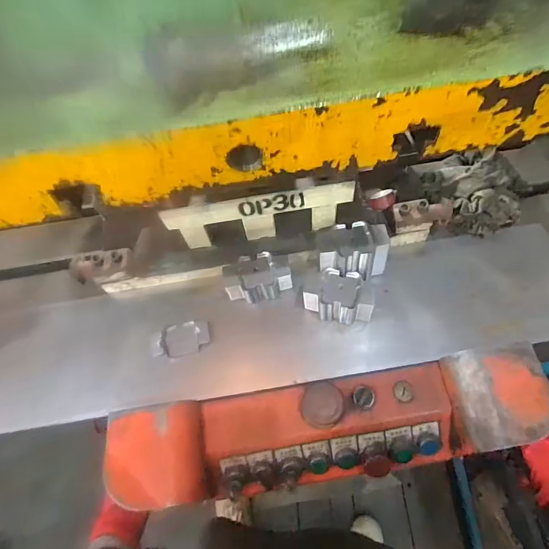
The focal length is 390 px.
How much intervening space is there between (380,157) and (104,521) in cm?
53.2

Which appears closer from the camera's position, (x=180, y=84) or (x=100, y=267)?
(x=180, y=84)

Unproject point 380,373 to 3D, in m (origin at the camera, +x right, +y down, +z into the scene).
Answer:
(0.157, 0.147, 0.572)

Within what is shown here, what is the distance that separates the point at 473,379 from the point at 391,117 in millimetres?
387

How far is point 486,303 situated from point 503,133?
0.30 meters

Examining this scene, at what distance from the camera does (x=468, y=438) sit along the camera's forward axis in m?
0.51

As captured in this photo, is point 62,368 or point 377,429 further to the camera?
point 62,368

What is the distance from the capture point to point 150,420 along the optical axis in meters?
0.54

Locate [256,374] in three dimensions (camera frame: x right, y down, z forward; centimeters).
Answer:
(-3.0, 16.7, 65.1)

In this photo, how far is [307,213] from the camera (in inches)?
24.91

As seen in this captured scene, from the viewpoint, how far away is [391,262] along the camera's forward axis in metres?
0.62

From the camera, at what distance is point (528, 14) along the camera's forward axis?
32.5cm

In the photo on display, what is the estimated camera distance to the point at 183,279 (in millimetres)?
649

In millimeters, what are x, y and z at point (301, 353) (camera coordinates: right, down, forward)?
(45, 130, 640)

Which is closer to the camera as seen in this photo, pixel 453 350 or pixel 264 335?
pixel 453 350

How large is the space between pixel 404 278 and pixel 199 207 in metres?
0.33

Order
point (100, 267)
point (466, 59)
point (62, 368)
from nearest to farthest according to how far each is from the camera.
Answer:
point (466, 59) < point (100, 267) < point (62, 368)

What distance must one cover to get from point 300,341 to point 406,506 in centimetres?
88.8

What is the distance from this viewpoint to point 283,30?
315 millimetres

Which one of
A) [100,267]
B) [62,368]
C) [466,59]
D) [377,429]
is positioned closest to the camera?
[466,59]

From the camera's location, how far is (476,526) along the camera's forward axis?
3.679 feet

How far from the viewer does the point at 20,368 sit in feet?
2.13

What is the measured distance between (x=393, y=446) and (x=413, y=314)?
195 millimetres
